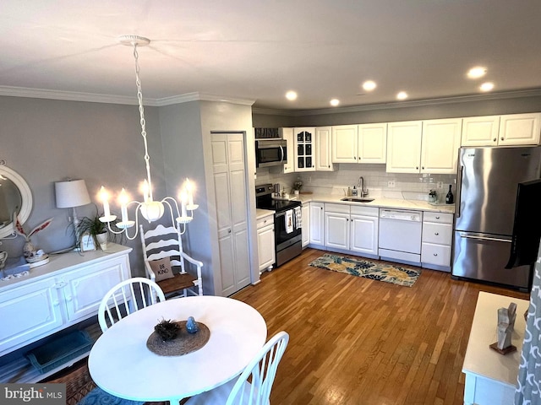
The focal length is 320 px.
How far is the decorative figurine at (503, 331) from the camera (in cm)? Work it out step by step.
Endpoints: (510, 302), (509, 353)
Actual size ≈ 26.0 cm
Apparent size = √((510 − 509)² + (353 − 302)²) = 51 px
Distance from the camera = focal length × actual size / apparent size = 320 × 26.0 / 51 = 163.1 cm
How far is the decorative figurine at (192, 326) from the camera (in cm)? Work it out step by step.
Endpoints: (191, 316), (191, 333)
Actual size ≈ 10.9 cm
Apparent size = 333 − 316 = 17 px
Distance from the camera = focal length × actual size / apparent size = 320 × 10.9 / 17 = 205.2 cm
